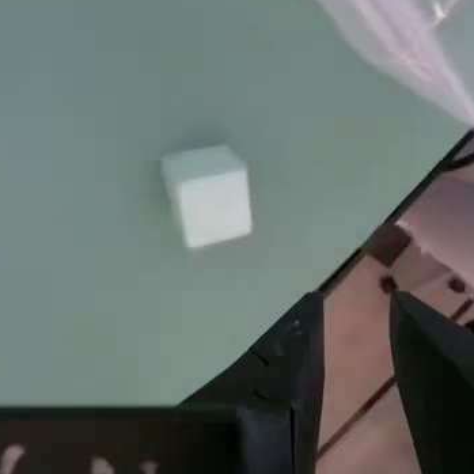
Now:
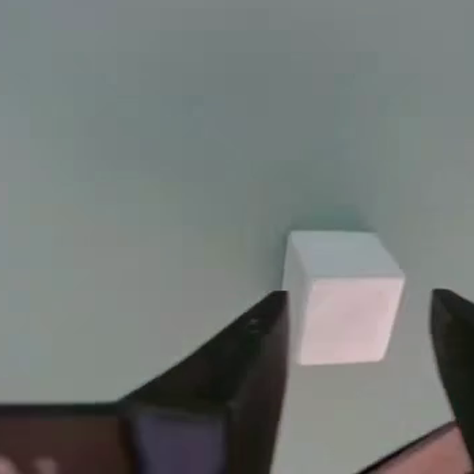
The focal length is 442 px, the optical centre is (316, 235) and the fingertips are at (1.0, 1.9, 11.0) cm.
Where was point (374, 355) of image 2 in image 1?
[244, 229]
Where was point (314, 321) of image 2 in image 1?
[190, 213]
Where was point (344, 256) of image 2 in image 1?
[202, 161]
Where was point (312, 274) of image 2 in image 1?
[179, 180]
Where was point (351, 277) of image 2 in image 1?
[206, 173]
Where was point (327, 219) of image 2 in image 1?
[189, 138]
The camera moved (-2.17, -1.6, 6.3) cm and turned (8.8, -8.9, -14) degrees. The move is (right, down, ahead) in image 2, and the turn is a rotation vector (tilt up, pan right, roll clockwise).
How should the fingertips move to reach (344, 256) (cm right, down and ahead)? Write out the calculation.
In image 1: (202, 161)
Lens distortion: small
Without the rotation = (202, 161) rotated by (-8.8, 8.9, 14) degrees = (286, 214)
Parallax in x = 286 − 344 = -58 px
Pixels from centre = 286 − 316 = -30 px
Depth = (focal length × move right − pixels from centre × move ahead) ÷ parallax = (442 × (-2.17) − (-30) × 6.3) ÷ (-58) = (-959.14 − (-189)) ÷ (-58) = -770.14 ÷ (-58) = 13.3 cm
Right of the camera = (x − centre x) × depth ÷ focal length = (344 − 316) × 13.3 ÷ 442 = 0.8 cm
Down from the camera = (y − centre y) × depth ÷ focal length = (256 − 235) × 13.3 ÷ 442 = 0.6 cm
From the fingertips = (right, down, depth) − fingertips = (0.8, 0.6, 13.3) − (1.0, 1.9, 11.0) = (-0.2, -1.3, 2.3) cm
Would the fingertips close on that exact spot? no
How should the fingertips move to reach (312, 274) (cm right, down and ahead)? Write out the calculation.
In image 1: (179, 180)
Lens distortion: small
Without the rotation = (179, 180) rotated by (-8.8, 8.9, 14) degrees = (260, 226)
Parallax in x = 260 − 312 = -52 px
Pixels from centre = 260 − 316 = -56 px
Depth = (focal length × move right − pixels from centre × move ahead) ÷ parallax = (442 × (-2.17) − (-56) × 6.3) ÷ (-52) = (-959.14 − (-352.8)) ÷ (-52) = -606.34 ÷ (-52) = 11.7 cm
Right of the camera = (x − centre x) × depth ÷ focal length = (312 − 316) × 11.7 ÷ 442 = -0.1 cm
Down from the camera = (y − centre y) × depth ÷ focal length = (274 − 235) × 11.7 ÷ 442 = 1.0 cm
From the fingertips = (right, down, depth) − fingertips = (-0.1, 1.0, 11.7) − (1.0, 1.9, 11.0) = (-1.1, -0.9, 0.7) cm
Would the fingertips close on that exact spot? maybe
